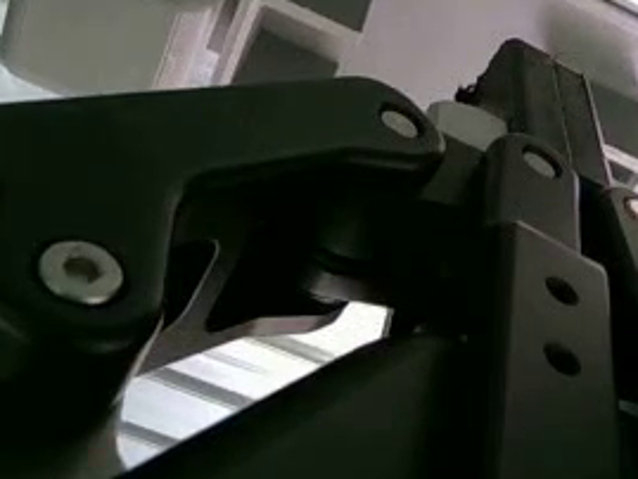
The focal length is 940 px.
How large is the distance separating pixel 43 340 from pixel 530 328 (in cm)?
4.2

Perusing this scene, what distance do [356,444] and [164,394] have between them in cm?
34.8

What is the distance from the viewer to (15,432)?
7.8 centimetres

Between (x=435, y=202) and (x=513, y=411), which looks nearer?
(x=513, y=411)

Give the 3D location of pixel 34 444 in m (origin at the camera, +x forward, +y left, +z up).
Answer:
(0.078, 0.022, -0.016)

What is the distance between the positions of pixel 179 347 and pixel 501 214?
1.50 inches

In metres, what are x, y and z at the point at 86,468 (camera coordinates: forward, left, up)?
(0.078, 0.018, -0.018)

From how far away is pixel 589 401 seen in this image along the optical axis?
81mm

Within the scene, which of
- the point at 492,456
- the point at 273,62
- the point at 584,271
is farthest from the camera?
the point at 273,62

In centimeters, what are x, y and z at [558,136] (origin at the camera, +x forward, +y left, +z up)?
(13.9, -3.6, 1.6)

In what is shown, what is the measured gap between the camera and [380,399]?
8.2 centimetres

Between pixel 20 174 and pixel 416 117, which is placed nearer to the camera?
pixel 20 174

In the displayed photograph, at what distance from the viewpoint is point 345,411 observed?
8.0 cm

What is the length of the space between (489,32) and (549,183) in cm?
17.8

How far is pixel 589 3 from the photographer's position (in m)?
0.26

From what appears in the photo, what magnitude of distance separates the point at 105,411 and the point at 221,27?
23.4 centimetres

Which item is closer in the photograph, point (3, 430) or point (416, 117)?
point (3, 430)

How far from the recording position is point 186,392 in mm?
414

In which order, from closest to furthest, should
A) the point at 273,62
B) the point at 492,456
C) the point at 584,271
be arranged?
the point at 492,456 → the point at 584,271 → the point at 273,62

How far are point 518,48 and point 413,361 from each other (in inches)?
3.50

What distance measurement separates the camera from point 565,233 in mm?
109

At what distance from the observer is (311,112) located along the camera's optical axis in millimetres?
111

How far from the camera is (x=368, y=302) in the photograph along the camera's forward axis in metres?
0.12
